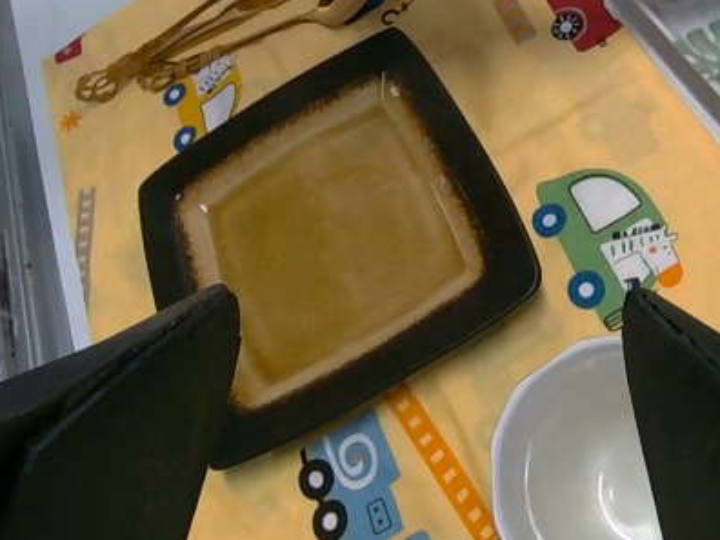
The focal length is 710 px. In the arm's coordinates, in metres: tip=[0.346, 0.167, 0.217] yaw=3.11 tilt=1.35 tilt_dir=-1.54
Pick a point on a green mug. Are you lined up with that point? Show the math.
Green mug: at (606, 506)
Going straight down, the gripper lands at: (517, 397)
Offset right in the picture ≈ 0.022 m
Offset up in the picture ≈ -0.030 m
Picture right, in the arm's axes = (cos(yaw), sin(yaw)) = (cos(3.11), sin(3.11)) = (-1.000, 0.032)
Picture up, in the arm's axes = (-sin(yaw), cos(yaw)) = (-0.032, -1.000)
Move = offset right × picture right + offset up × picture up = 0.022 × (-1.000, 0.032) + (-0.030) × (-0.032, -1.000) = (-0.021, 0.031) m
Target = tip + move = (0.346, 0.167) + (-0.021, 0.031) = (0.325, 0.198) m
Length of the move = √((-0.021)² + 0.031²) = 0.037 m
Lined up (within 0.02 m)? 0.037 ≥ 0.02, so no
